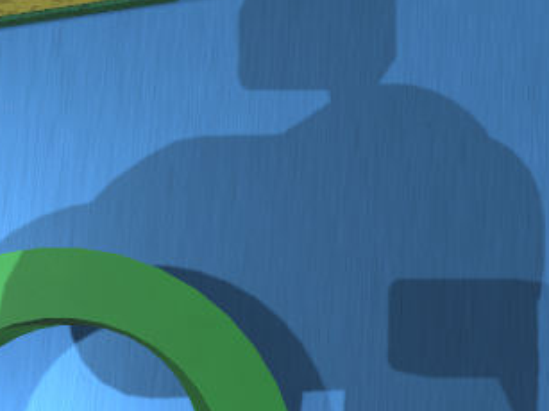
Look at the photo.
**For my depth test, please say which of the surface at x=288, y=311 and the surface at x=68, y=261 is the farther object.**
The surface at x=288, y=311

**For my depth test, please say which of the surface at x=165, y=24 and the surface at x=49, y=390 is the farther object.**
The surface at x=165, y=24

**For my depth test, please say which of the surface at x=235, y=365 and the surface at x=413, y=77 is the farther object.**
The surface at x=413, y=77

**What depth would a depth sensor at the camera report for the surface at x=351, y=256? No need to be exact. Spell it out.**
Eight inches

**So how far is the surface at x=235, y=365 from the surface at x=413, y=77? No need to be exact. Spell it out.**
Five inches

